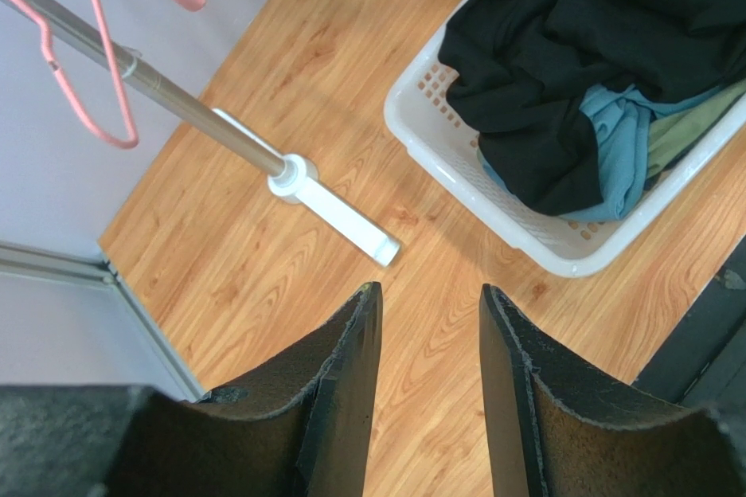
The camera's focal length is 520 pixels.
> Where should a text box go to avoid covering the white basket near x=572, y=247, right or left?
Left
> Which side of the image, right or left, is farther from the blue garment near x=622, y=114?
Left
